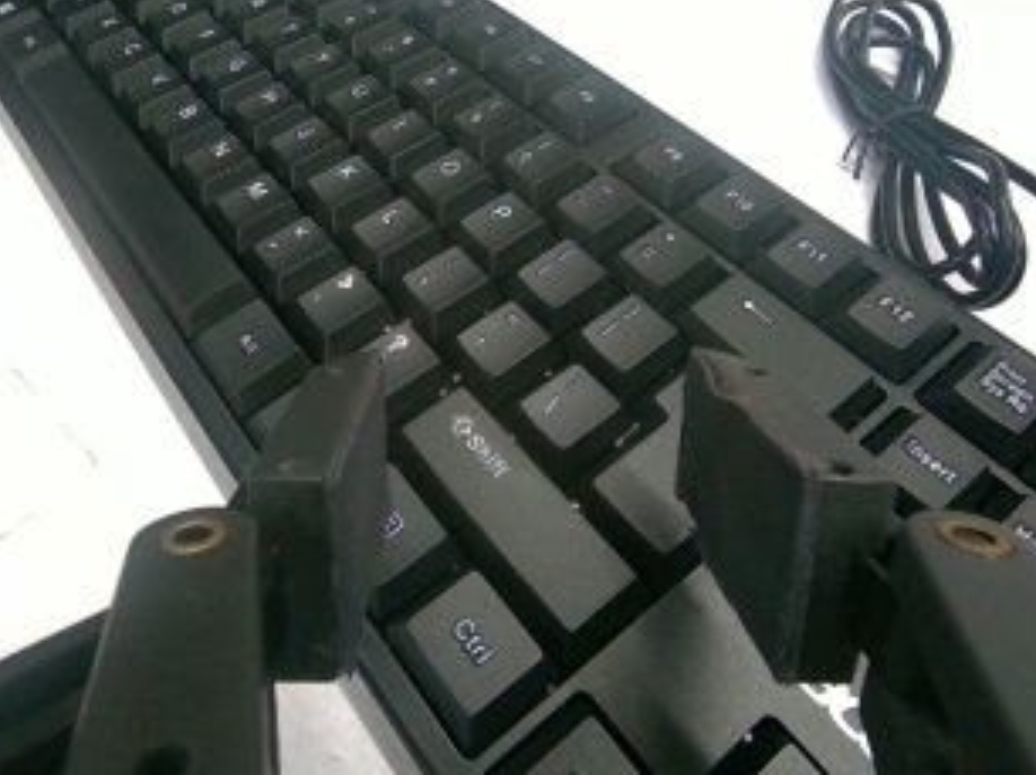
the Ctrl key at (472, 658) width across - 1.7 cm
the Shift key at (563, 580) actual length - 4.9 cm
the Shift key at (563, 580) grip opening - 1.8 cm
depth order the keyboard vs the Ctrl key at (472, 658) - farther - The keyboard
the Shift key at (563, 580) depth from viewpoint - 11.5 cm
